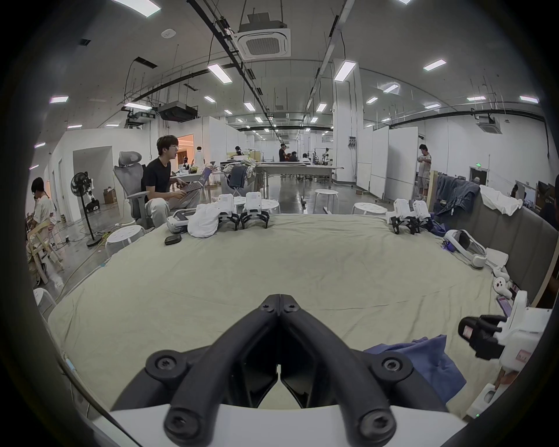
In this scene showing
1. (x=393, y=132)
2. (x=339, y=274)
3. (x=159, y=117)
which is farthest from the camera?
(x=159, y=117)

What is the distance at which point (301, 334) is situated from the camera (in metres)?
0.066

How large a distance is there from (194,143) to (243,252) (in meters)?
7.250

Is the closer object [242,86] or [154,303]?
[154,303]

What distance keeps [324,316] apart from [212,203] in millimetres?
811

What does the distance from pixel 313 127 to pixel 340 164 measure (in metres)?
2.317

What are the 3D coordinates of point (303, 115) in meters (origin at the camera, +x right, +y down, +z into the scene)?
(1.067, -4.956, 6.495)

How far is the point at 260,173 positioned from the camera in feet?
7.948

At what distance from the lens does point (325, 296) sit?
15.98 inches

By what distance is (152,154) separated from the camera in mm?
5267

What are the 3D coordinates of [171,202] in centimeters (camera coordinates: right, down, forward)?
(-108.4, -21.4, 141.0)

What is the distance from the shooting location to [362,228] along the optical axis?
83.8 cm

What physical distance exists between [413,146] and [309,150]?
4769 millimetres

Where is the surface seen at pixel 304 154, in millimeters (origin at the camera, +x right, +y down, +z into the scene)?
(1027, -2925, 6511)

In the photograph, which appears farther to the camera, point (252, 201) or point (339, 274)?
point (252, 201)

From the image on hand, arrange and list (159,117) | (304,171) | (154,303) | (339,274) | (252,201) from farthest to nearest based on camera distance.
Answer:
(159,117)
(304,171)
(252,201)
(339,274)
(154,303)

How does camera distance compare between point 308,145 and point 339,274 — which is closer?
point 339,274

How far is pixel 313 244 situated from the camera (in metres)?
0.688

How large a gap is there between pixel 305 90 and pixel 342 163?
381.3cm

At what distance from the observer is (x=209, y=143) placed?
5.858m

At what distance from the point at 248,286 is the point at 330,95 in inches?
298.38

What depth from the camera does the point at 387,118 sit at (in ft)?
18.190

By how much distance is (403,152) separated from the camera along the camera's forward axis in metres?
2.710
